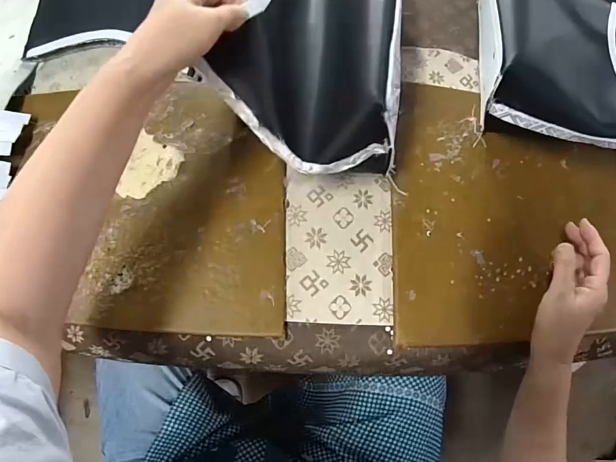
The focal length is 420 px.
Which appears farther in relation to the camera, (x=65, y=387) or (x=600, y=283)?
(x=65, y=387)

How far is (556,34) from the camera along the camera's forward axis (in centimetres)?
41.3

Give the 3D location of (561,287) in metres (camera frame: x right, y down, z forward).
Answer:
(0.241, 0.056, 0.344)

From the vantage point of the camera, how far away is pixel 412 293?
1.315ft

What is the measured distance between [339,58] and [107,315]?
1.144 feet

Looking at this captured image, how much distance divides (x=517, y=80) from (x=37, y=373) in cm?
51.3

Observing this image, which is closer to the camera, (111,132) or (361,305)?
(111,132)

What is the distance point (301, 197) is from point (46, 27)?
0.449 m

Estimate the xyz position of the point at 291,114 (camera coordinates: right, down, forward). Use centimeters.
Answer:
(-1.7, -11.1, 38.9)

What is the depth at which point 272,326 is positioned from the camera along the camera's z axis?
38.7 cm

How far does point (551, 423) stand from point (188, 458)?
419 millimetres

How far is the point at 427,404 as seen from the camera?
1.717 feet

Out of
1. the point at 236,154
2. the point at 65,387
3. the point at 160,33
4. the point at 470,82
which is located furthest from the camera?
the point at 65,387

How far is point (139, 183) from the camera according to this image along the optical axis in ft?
1.408

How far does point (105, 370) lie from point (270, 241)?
33.3 cm

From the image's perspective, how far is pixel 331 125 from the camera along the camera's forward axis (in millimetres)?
370

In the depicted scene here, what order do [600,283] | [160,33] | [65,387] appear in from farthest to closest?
[65,387] > [600,283] > [160,33]

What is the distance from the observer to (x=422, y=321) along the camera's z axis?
392 millimetres

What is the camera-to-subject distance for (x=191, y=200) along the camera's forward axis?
425 millimetres

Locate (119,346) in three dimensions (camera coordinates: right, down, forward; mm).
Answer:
(-193, 119, 386)

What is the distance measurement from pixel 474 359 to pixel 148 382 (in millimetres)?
420

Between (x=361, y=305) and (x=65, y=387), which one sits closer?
(x=361, y=305)

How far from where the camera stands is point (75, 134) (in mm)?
244
